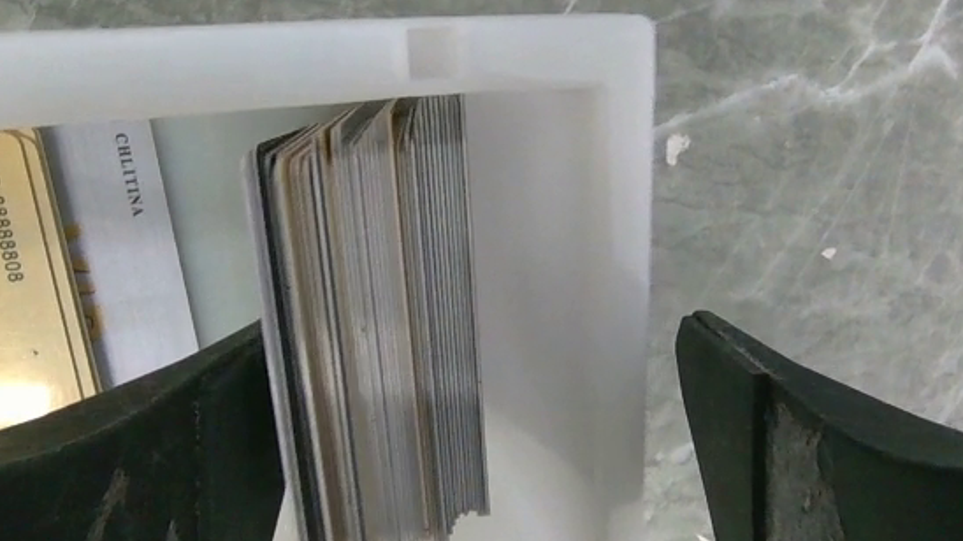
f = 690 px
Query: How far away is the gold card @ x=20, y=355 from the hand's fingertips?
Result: around 104 mm
